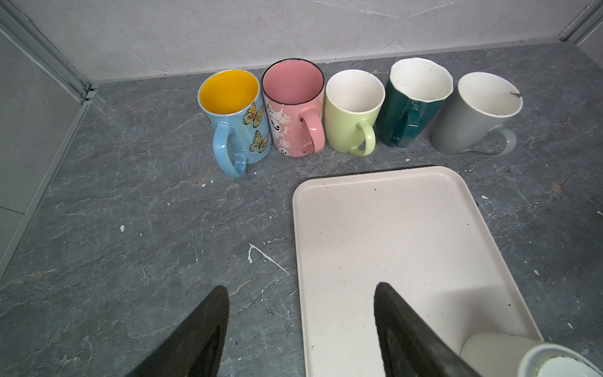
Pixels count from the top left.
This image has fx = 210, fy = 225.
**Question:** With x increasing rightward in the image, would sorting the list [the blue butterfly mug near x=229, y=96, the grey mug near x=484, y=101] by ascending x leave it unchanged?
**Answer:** yes

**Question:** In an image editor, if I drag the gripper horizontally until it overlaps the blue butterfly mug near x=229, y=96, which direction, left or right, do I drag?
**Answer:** left

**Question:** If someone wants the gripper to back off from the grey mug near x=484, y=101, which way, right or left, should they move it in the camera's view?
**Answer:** left

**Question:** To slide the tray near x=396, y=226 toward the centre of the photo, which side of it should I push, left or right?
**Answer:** right

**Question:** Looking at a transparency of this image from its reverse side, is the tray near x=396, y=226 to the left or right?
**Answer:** left

